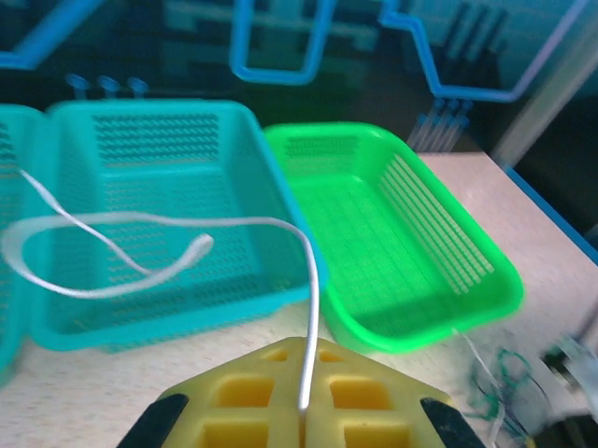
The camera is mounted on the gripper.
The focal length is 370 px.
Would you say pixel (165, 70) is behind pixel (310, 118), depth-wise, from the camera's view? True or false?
false
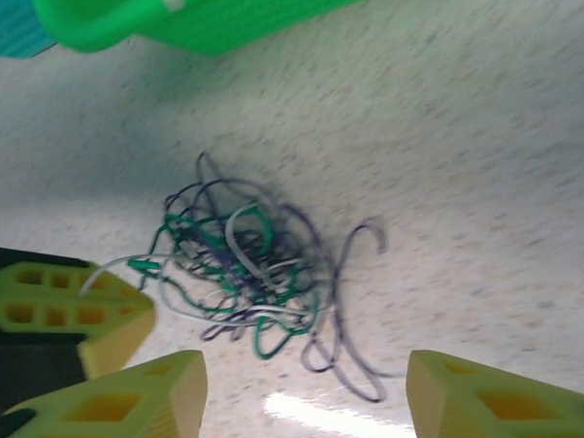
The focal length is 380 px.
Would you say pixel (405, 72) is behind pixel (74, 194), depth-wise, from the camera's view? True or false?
false
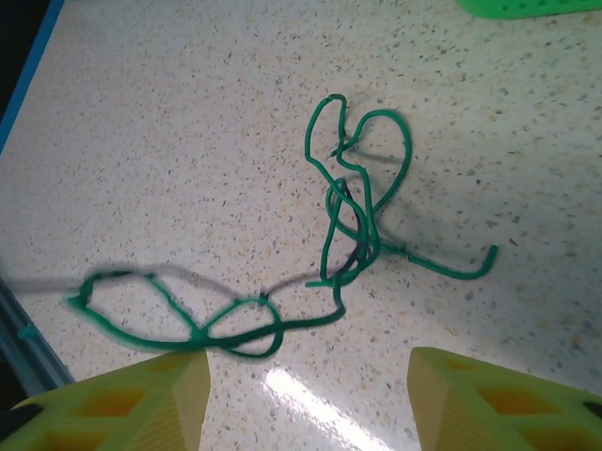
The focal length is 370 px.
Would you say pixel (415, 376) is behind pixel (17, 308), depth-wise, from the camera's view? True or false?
false
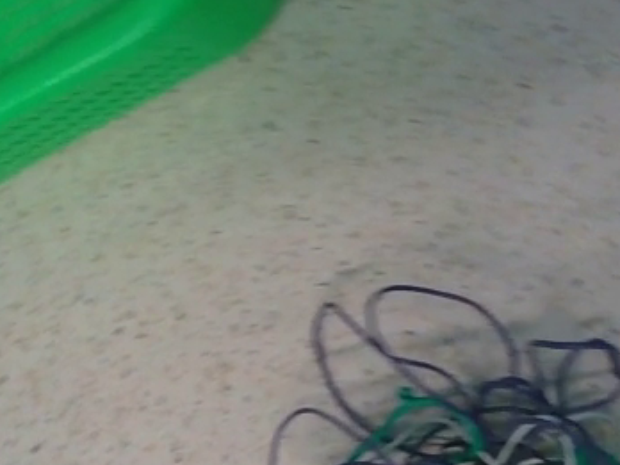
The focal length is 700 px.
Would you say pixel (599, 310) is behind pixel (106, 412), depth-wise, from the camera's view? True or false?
false
